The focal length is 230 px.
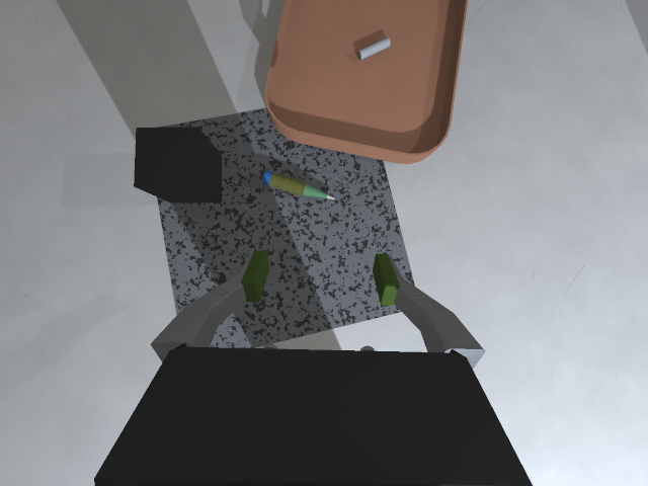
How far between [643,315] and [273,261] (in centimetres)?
46.8

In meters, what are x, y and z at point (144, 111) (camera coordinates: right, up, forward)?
(-0.221, 0.161, 0.285)

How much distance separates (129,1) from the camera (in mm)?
298

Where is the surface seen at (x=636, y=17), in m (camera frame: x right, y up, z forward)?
(0.451, 0.325, 0.335)

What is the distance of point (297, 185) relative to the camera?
0.879 ft

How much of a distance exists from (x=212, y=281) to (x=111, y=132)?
0.721 ft

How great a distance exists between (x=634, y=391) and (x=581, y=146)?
0.314 meters

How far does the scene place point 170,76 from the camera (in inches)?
11.47

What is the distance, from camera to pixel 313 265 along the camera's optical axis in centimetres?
27.7

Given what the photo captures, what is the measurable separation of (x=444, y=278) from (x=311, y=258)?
165 mm

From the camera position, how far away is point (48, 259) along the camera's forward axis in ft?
0.864

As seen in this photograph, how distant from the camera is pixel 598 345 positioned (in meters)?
0.287

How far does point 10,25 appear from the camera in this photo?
287 millimetres

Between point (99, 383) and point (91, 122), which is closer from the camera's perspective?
point (99, 383)

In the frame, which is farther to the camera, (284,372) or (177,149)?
(177,149)

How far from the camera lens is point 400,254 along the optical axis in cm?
28.4

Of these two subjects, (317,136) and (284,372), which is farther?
(317,136)
